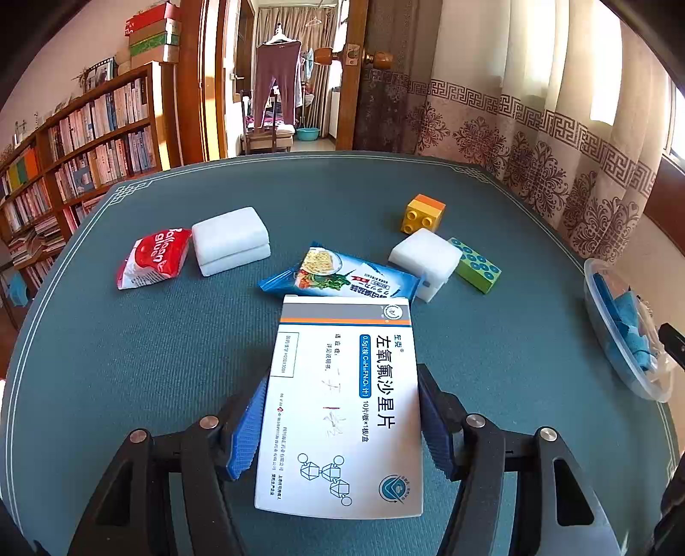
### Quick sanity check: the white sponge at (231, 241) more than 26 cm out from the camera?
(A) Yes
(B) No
B

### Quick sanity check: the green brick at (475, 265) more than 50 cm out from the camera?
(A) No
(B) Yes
A

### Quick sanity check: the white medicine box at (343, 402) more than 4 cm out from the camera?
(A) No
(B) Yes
B

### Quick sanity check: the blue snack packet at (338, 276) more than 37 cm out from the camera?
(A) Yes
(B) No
B

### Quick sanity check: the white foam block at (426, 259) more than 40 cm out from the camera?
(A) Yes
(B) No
B

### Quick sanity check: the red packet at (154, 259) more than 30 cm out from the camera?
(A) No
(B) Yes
A

